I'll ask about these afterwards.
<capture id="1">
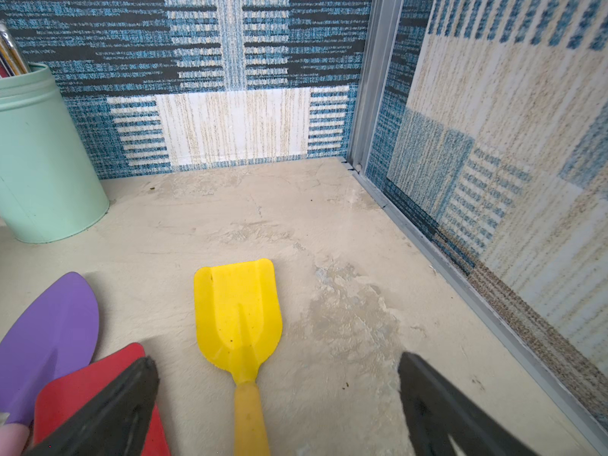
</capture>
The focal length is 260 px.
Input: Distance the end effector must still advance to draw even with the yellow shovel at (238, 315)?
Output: 10.7 centimeters
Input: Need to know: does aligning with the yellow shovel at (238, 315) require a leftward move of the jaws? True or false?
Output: True
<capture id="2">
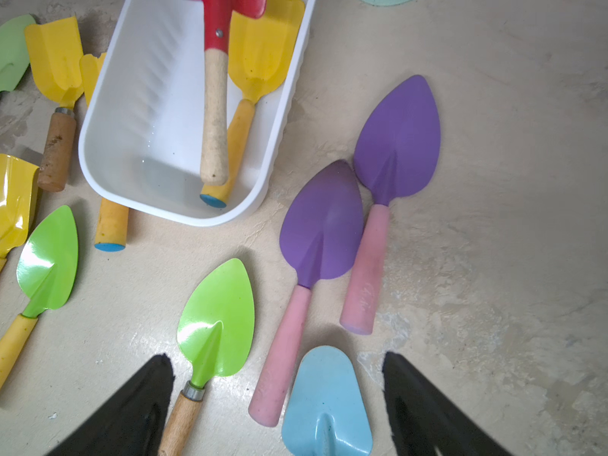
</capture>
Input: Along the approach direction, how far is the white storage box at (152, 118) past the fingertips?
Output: 23.7 centimeters
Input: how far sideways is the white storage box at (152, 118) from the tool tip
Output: Left 13.7 centimeters
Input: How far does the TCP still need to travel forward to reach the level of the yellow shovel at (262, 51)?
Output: 25.0 centimeters
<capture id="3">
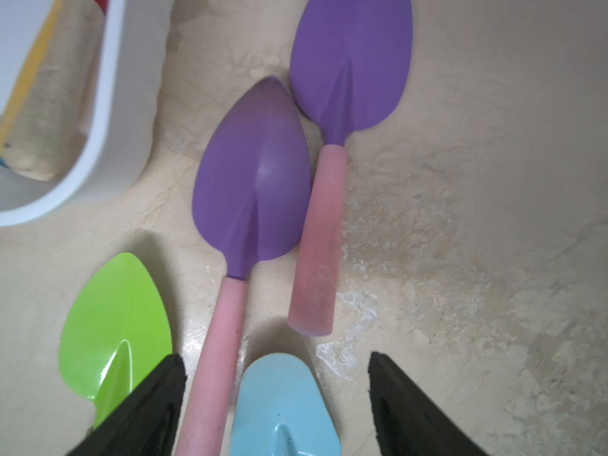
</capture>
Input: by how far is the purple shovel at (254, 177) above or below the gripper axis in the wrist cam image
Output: Up 4.0 centimeters
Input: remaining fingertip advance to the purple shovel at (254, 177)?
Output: 9.8 centimeters
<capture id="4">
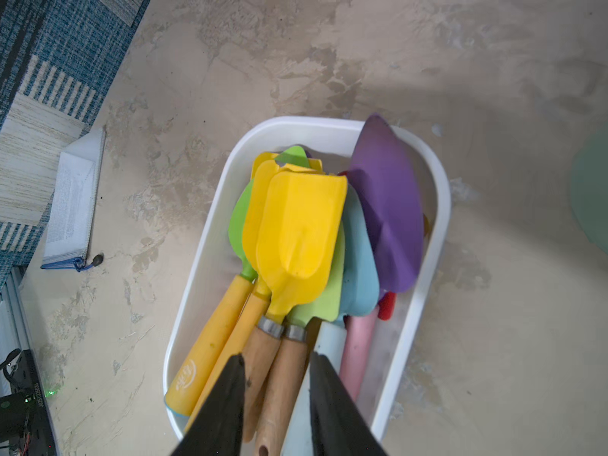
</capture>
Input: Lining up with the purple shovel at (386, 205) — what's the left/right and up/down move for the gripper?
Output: Right 6.7 centimeters, then up 2.8 centimeters
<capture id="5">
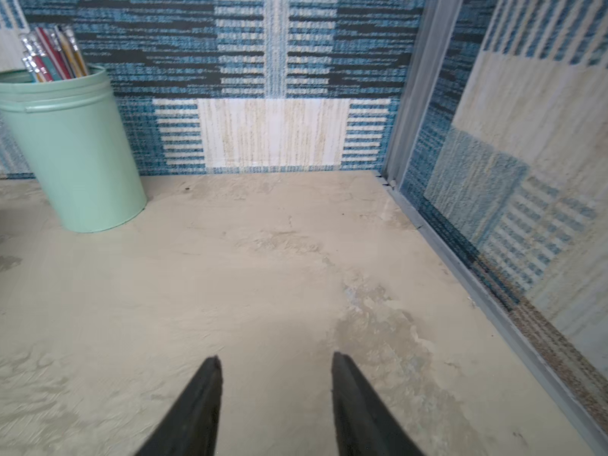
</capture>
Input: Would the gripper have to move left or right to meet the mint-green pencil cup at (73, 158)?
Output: Left
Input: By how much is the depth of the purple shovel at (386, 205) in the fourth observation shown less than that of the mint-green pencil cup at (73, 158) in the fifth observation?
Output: 12.8 centimeters
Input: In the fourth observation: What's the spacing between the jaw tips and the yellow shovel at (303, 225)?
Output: 10.0 centimeters
